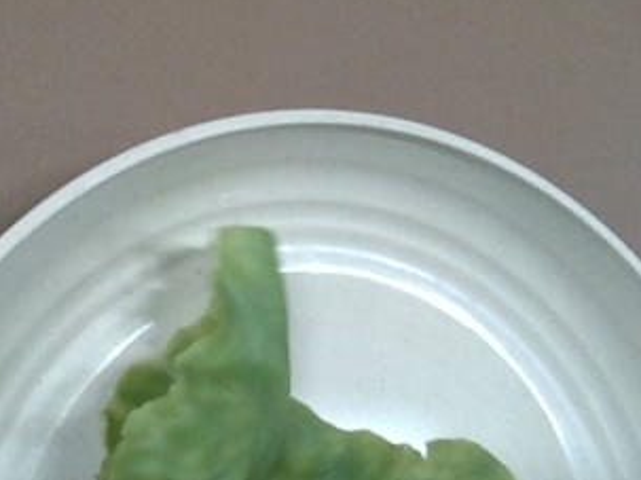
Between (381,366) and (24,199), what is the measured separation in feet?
0.285

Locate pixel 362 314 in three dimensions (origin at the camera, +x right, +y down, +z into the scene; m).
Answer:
(0.009, 0.017, 0.189)

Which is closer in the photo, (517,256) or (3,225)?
(3,225)

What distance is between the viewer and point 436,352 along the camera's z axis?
0.638 ft

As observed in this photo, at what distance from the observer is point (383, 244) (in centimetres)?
19.2

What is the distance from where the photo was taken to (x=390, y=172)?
190 millimetres

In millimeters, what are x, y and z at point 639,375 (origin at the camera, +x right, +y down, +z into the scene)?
(79, 34, 210)

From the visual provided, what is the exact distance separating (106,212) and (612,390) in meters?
0.130

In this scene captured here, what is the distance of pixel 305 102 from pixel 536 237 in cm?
6.5

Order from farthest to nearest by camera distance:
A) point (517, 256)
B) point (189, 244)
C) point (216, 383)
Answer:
point (517, 256)
point (189, 244)
point (216, 383)

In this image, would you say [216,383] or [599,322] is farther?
[599,322]

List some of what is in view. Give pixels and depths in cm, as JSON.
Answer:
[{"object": "beige plate", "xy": [595, 343], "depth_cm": 20.7}, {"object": "lettuce", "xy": [257, 462], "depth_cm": 14.7}]

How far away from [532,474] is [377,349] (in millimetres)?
48

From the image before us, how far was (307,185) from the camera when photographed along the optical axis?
183 mm

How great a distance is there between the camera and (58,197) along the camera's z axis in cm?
15.4

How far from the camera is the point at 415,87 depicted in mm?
216

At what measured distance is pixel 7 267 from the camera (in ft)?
0.489

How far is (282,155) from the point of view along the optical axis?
7.04 inches
